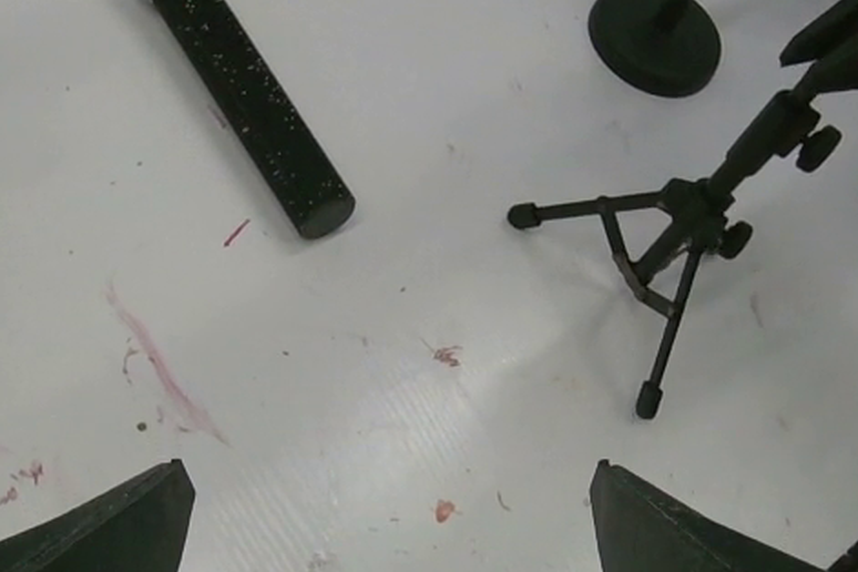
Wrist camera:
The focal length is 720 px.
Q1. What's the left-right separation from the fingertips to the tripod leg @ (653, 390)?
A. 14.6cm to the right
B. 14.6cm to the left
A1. A

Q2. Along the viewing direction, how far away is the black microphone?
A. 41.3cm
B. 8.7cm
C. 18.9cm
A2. A

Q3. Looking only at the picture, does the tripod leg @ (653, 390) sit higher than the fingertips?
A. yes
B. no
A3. A

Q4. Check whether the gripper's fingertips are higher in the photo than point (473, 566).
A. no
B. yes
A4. B

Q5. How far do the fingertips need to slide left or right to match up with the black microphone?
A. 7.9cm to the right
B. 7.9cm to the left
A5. B

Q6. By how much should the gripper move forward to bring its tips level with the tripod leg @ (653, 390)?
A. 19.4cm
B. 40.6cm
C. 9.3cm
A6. A

